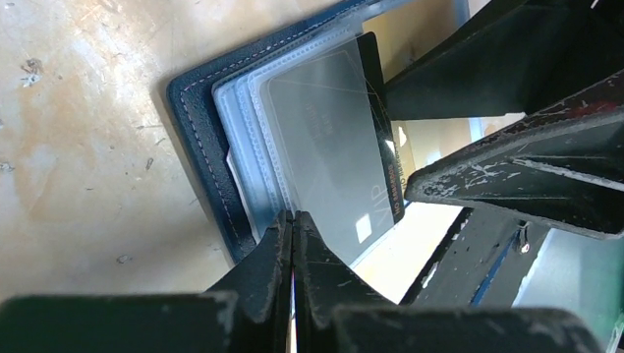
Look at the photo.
Guess how far the spot at (174, 231) is from the lens.
A. 13 cm B. 6 cm
A.
The spot at (117, 33) is how far from the camera?
A. 11 cm B. 6 cm C. 19 cm D. 35 cm
A.
Work out how much farther the spot at (415, 131) lies from the camera than the spot at (196, 162) does.
A. 12 cm B. 7 cm
B.
Tell me if the spot at (533, 267) is farther away than the spot at (361, 198).
A. Yes B. No
A.
What's the distance to the spot at (584, 79) from the camera position?
A. 17 cm B. 32 cm
A.
